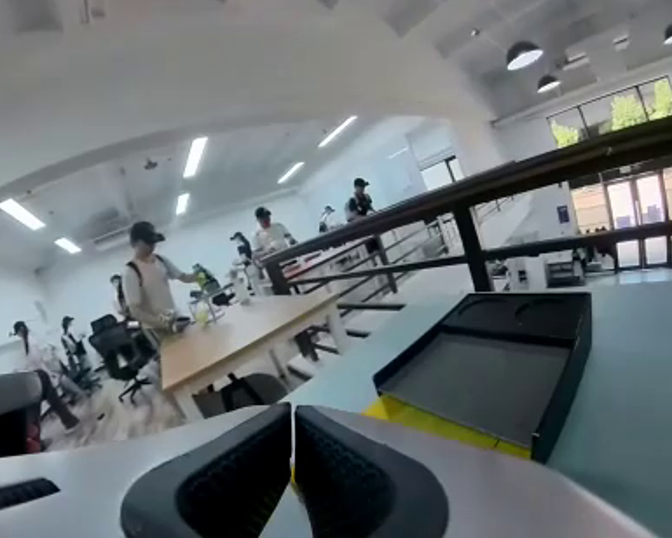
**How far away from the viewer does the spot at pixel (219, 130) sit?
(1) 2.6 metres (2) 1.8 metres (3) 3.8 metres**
(2)

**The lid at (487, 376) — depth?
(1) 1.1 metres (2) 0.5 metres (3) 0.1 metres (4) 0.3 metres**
(4)

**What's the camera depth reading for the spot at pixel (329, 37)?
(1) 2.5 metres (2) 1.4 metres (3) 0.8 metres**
(1)

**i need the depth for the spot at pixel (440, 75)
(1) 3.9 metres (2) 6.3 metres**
(1)

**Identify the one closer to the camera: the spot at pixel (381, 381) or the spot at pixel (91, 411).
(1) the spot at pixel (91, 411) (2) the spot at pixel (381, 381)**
(2)

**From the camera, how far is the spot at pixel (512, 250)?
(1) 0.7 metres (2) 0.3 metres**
(1)

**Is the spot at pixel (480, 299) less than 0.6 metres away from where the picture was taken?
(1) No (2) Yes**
(2)

